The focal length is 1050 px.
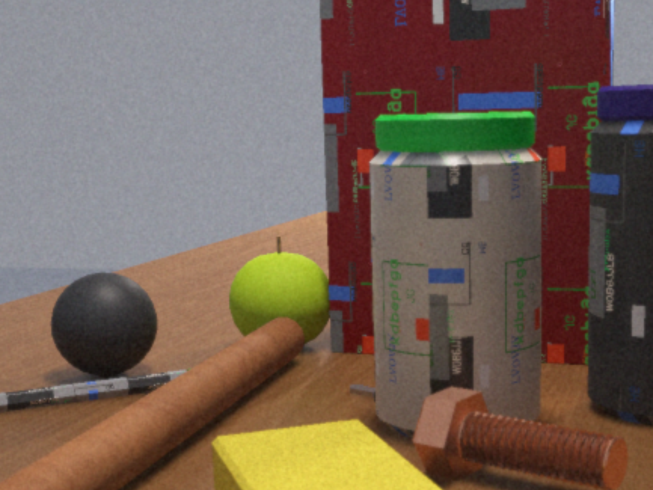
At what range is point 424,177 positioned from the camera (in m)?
0.425

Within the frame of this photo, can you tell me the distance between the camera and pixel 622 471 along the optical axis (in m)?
0.364

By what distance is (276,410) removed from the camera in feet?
1.644

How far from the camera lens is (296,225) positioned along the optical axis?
1.357 m

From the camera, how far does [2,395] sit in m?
0.514

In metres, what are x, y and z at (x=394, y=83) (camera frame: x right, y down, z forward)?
(0.038, -0.089, 0.586)

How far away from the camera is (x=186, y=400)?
1.465 ft

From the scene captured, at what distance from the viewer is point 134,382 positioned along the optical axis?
0.537 metres

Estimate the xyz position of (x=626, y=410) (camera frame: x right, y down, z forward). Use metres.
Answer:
(0.132, 0.073, 0.456)

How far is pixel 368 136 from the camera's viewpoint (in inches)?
23.44

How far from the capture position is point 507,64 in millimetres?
563

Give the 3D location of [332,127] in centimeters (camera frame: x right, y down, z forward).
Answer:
(0.4, -6.7, 60.2)
